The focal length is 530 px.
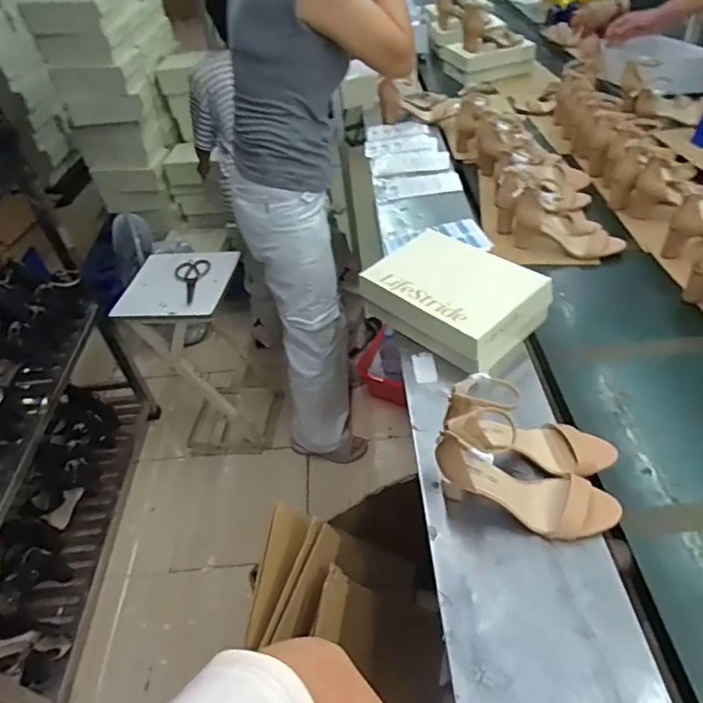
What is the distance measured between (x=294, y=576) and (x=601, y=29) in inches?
77.64

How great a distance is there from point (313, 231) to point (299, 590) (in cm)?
82.8

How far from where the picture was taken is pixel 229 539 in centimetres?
171.3

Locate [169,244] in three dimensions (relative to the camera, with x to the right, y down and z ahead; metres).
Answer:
(-0.825, -0.486, 2.395)

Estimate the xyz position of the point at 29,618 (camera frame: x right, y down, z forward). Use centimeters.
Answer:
(-89.4, 74.0, 146.9)

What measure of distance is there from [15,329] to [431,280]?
1.07m

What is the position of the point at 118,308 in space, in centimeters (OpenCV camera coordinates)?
(-67.2, -12.5, 152.9)

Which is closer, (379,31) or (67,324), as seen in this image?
(379,31)

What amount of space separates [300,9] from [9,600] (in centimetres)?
159.6

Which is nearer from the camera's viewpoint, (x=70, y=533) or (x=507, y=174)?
(x=507, y=174)

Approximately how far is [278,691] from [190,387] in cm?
192.0

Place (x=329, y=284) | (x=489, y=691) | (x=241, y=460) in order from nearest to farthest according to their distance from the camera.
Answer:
(x=489, y=691)
(x=329, y=284)
(x=241, y=460)

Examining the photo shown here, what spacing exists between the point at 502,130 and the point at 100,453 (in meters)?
1.64

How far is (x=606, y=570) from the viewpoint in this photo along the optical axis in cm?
67.6

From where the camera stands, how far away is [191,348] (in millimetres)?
2339

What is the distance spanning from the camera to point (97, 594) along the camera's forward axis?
5.077ft

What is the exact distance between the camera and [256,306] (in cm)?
224.1

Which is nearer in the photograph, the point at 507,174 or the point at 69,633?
the point at 507,174

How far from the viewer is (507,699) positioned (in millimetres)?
590

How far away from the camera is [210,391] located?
190.4 cm

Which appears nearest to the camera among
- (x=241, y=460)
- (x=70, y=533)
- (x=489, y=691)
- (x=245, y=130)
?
(x=489, y=691)

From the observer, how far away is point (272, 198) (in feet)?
4.05

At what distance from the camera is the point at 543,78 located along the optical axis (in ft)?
7.21
